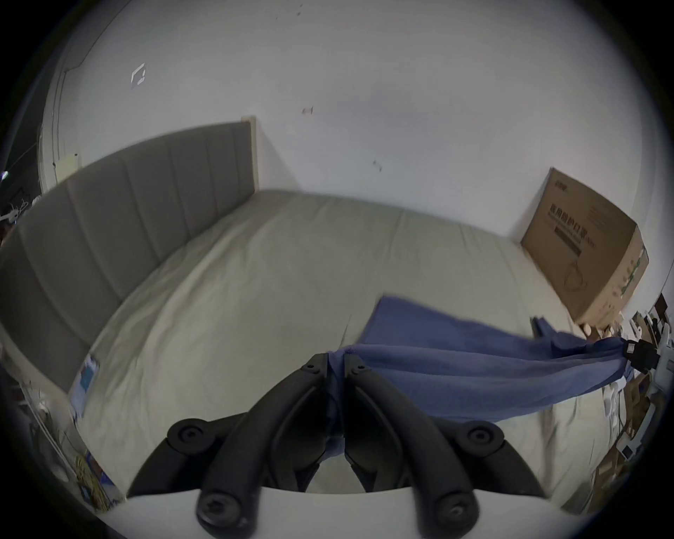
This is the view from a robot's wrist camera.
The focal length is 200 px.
distance from camera to the point at (x=241, y=161) (cm)? A rough figure will do.
=> 71 centimeters.
Depth reading at the point at (x=435, y=277) (cm)? A rough figure will do.
=> 49 centimeters.
I want to know how far the point at (x=203, y=227) is from the camera. (in cm) A rough figure will do.
=> 59 centimeters.
Tell me how far into the scene the point at (x=468, y=222) sits, measured from the camera. (in cm) A rough figure will do.
=> 86 centimeters.
Tell me the distance from the viewpoint to the point at (x=462, y=134). (in cm) A rough figure will do.
=> 61 centimeters.
For this image, is the point at (x=292, y=206) less than 30 centimeters away from the camera? Yes or no?
=> No.
From where this photo was taken, how far away is the point at (x=289, y=237) (cm)? A rough figure will do.
=> 57 centimeters.
How far is the point at (x=468, y=222) located from the point at (x=435, y=277) (cm)? A rough figure will do.
=> 61 centimeters.
